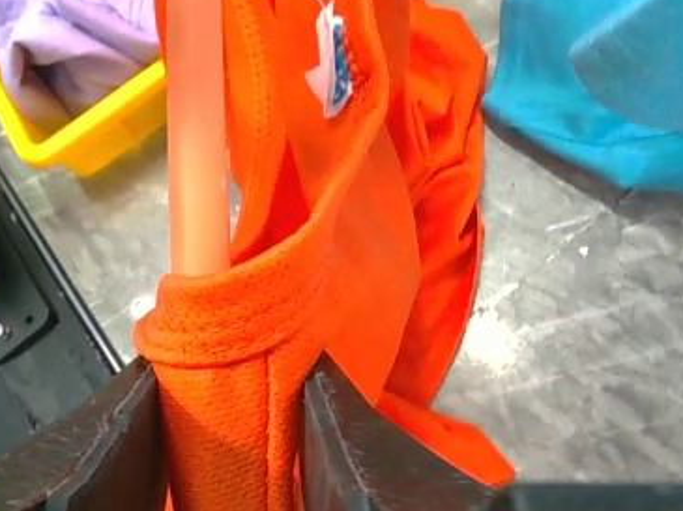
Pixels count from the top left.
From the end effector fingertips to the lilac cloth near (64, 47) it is 0.35 m.
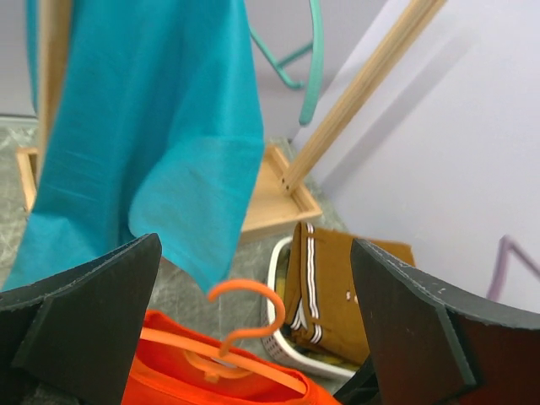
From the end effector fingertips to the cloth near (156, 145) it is 0.22 m.
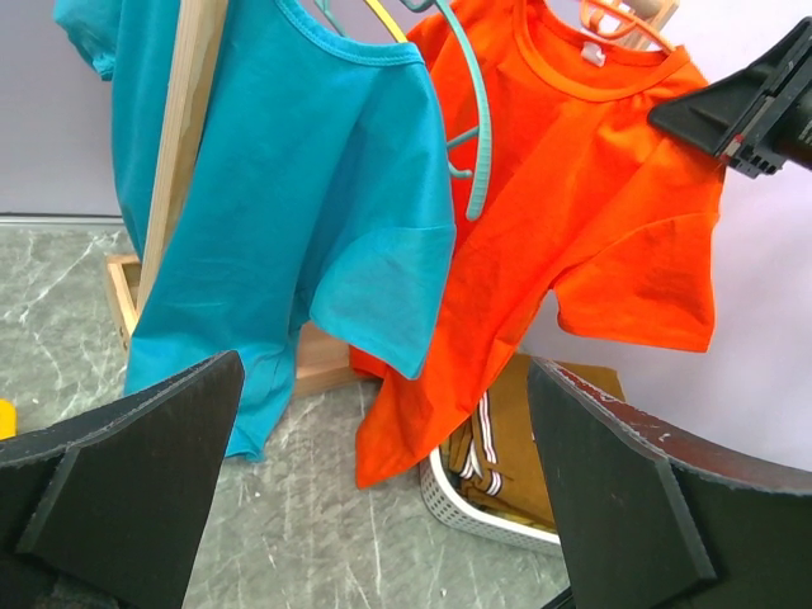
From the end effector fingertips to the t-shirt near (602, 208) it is 0.37 m.
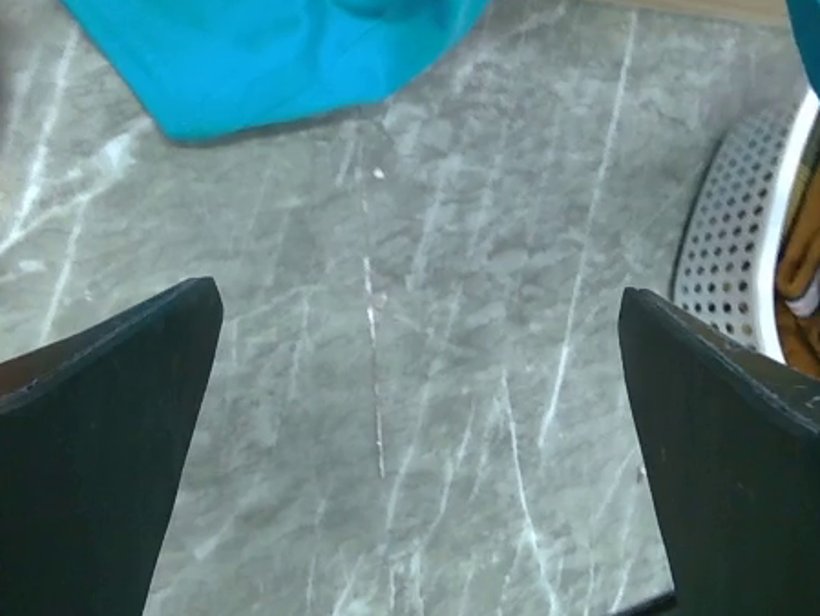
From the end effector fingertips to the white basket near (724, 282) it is 0.30 m.
